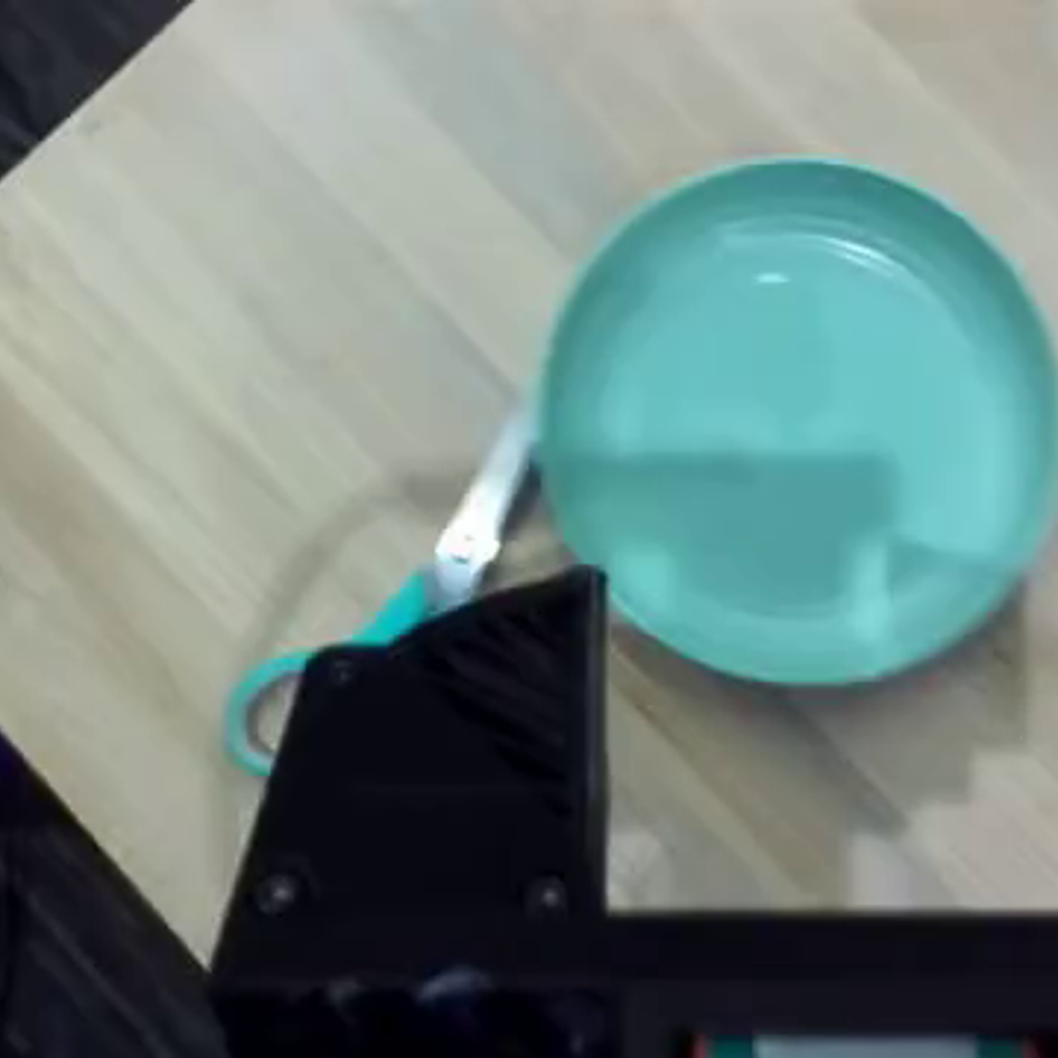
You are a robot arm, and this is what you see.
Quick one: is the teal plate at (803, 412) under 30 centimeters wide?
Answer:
yep
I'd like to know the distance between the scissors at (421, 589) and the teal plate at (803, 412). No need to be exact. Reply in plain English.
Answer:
About 15 centimeters.
